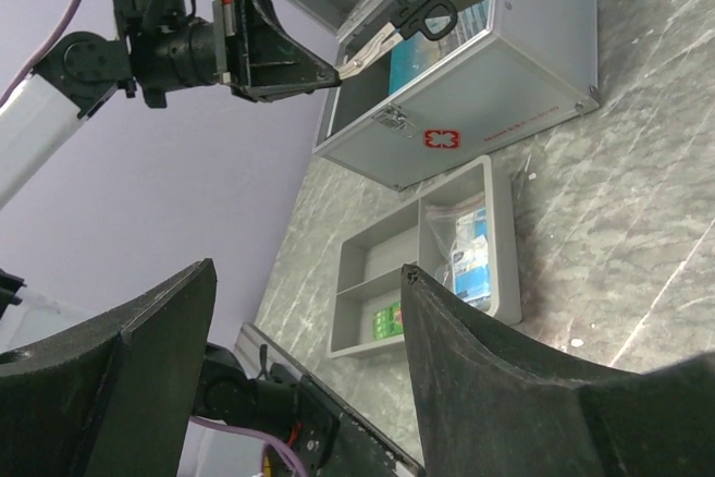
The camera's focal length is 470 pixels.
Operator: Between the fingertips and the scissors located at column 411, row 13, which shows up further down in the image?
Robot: the fingertips
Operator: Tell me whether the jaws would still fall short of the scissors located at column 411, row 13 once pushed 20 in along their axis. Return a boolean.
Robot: false
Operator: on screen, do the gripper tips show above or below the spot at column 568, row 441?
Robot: above
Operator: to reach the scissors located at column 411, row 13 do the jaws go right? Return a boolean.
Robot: true
